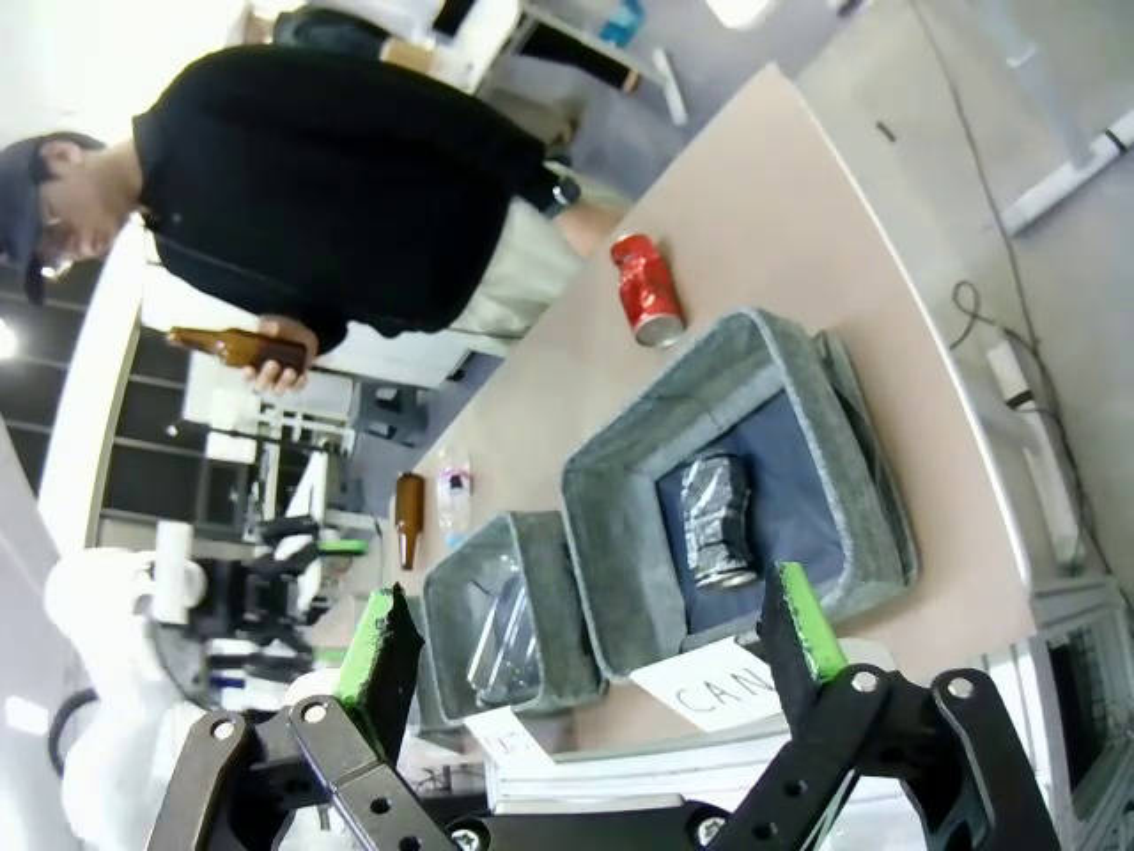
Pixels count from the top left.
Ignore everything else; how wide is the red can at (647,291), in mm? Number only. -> 58
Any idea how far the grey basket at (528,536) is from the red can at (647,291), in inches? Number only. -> 11.4
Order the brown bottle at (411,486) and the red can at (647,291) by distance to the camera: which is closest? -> red can
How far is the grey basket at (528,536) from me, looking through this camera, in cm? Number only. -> 69.7
